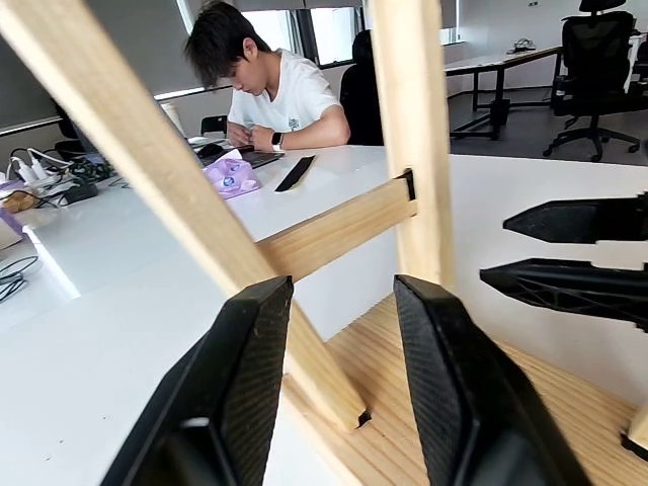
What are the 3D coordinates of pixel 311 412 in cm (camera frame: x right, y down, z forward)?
(-1.5, 9.2, 19.0)

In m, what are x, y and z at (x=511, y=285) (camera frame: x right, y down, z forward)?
(0.097, 0.012, 0.169)

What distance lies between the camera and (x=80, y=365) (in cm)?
29.7

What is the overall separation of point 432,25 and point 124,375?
0.345 metres

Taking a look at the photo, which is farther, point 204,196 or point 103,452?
point 103,452

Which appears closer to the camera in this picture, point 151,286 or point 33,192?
point 151,286

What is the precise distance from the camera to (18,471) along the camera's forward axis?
0.213 metres

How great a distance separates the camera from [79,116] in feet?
0.295

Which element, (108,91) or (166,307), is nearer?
(108,91)

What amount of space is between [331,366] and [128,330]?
27.8 centimetres

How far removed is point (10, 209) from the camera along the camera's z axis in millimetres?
843

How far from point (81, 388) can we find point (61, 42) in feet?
0.976

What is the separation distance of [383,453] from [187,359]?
0.478 feet

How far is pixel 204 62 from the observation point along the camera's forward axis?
2.929 feet

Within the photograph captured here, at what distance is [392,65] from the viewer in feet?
0.526

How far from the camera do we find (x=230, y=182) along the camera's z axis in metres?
0.653

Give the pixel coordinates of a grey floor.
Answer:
[550, 135]

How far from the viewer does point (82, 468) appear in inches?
8.26
